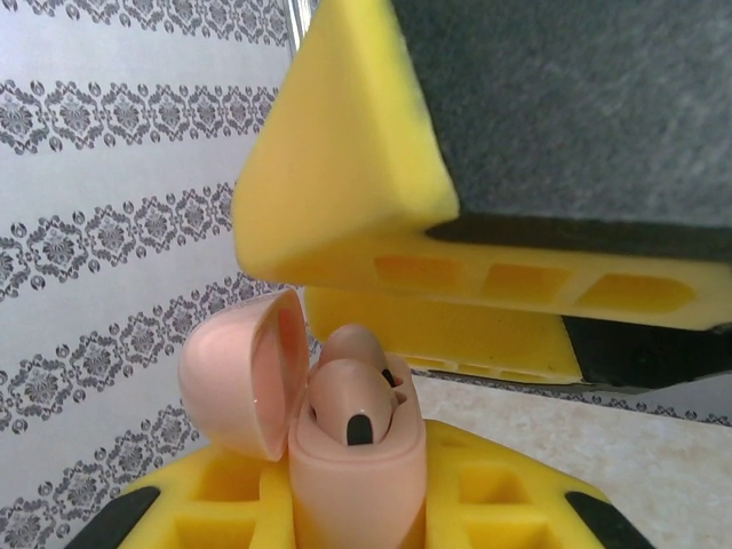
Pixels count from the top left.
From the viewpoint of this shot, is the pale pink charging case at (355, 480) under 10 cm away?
Yes.
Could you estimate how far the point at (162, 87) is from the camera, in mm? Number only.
571
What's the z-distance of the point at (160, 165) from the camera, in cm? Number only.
57.3
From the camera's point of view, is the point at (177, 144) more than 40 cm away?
Yes.
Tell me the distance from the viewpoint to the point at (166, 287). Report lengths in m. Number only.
0.587
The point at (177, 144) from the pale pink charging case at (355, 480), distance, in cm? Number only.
62.0
